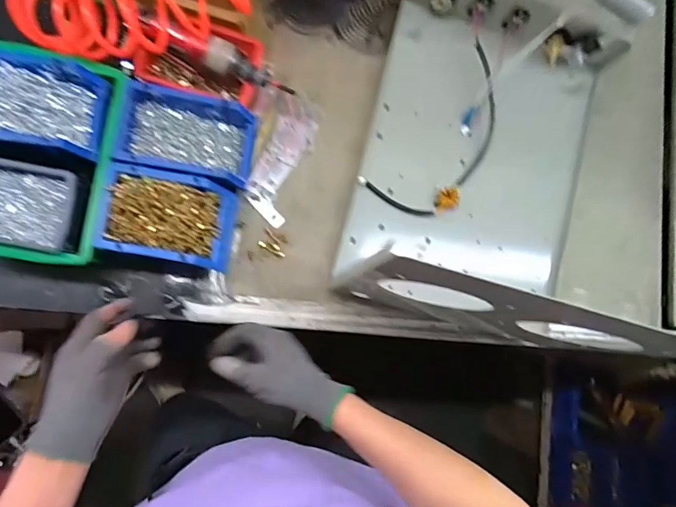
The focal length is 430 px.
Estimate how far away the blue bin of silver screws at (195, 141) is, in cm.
56.4
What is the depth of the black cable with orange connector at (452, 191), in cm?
61.5
